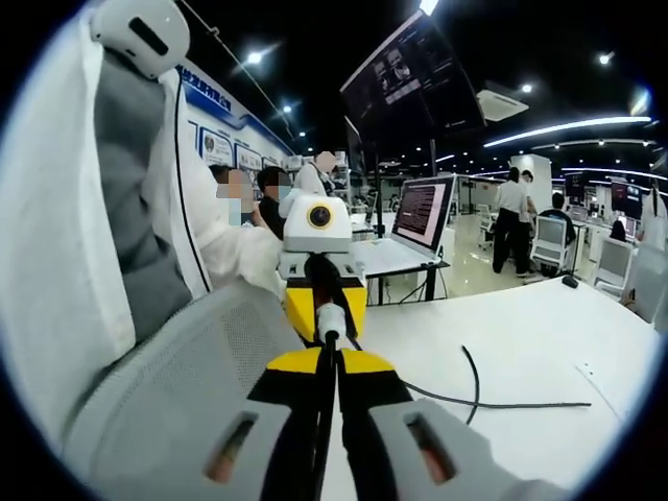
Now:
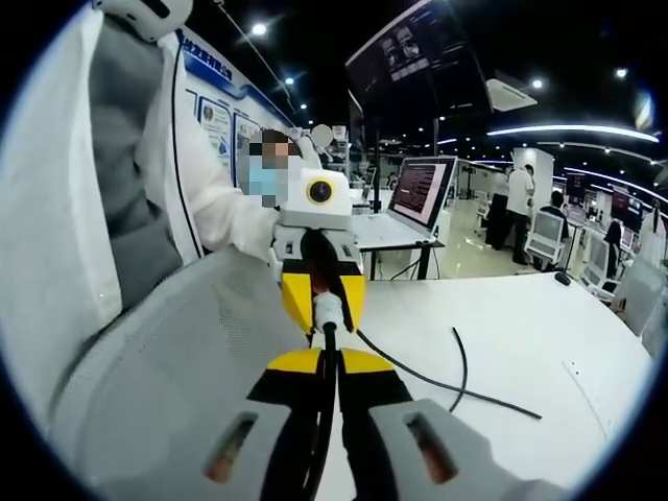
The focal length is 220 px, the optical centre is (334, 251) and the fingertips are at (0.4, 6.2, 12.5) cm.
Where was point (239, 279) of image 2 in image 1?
[247, 309]
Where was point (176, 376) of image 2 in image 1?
[188, 403]
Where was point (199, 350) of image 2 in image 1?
[210, 378]
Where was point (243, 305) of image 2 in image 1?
[251, 333]
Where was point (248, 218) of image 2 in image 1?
[255, 250]
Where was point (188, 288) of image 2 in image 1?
[198, 320]
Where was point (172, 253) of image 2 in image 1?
[182, 287]
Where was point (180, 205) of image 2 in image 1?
[187, 240]
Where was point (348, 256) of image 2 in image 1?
[350, 273]
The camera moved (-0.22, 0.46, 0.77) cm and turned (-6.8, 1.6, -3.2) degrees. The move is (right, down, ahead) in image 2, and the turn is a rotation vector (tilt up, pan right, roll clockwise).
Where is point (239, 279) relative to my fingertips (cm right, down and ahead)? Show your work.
In image 1: (247, 309)
Lens distortion: small
Corrected for the turn = (247, 309) rotated by (6.8, -1.6, 3.2) degrees = (240, 277)
Shift in y = 277 − 279 = -2 px, too small to triangulate
Estimated depth ≈ 30.3 cm
Right of the camera ≈ -14.0 cm
Down from the camera ≈ 4.1 cm
Offset = (right, down, depth) − fingertips = (-14.0, 4.1, 30.3) − (0.4, 6.2, 12.5) = (-14.4, -2.1, 17.8) cm
Between the fingers? no
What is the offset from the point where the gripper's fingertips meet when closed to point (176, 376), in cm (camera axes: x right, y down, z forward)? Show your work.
In image 1: (188, 403)
Lens distortion: too large to triangulate
Estimated depth ≈ 16.0 cm
Right of the camera ≈ -16.6 cm
Down from the camera ≈ 13.2 cm
Offset = (right, down, depth) − fingertips = (-16.6, 13.2, 16.0) − (0.4, 6.2, 12.5) = (-17.0, 7.0, 3.5) cm
Between the fingers? no
